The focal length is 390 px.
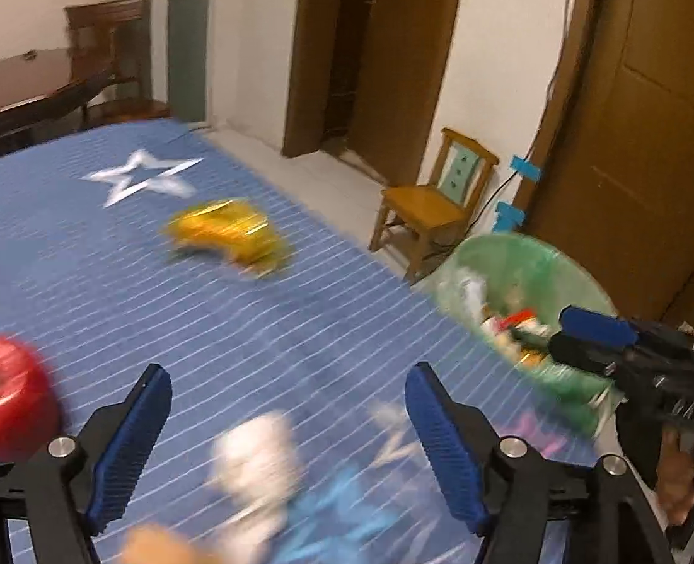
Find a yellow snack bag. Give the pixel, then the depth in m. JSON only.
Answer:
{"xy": [227, 230], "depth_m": 0.319}

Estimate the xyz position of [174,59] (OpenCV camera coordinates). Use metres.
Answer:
(-0.974, -1.315, 1.837)

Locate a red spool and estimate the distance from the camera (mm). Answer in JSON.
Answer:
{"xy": [2, 400], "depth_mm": 136}

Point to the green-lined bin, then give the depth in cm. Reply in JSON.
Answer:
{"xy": [521, 302], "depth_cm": 52.5}

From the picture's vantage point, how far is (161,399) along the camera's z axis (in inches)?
3.73

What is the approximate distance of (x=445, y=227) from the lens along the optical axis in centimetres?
135.1

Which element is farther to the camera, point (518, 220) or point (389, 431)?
point (518, 220)

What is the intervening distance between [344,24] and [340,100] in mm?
483

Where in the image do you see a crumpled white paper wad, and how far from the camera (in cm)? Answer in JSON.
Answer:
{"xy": [256, 459], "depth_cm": 18.1}

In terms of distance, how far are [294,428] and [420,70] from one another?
190.6cm

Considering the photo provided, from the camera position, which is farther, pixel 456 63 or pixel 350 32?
pixel 350 32

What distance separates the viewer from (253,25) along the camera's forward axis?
182.3 cm

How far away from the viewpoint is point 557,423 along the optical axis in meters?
0.28

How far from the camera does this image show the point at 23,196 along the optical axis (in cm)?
33.7

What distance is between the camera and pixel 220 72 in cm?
206.2

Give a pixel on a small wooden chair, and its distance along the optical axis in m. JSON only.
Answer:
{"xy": [433, 201], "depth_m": 1.432}

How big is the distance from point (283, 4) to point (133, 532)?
2.16 meters

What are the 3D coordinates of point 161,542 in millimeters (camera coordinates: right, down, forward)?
(-81, 126, 137)

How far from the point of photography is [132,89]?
63.27 inches

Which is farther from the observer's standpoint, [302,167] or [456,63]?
[302,167]

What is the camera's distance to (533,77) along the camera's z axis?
1065 millimetres

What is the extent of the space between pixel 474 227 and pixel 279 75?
1311 millimetres
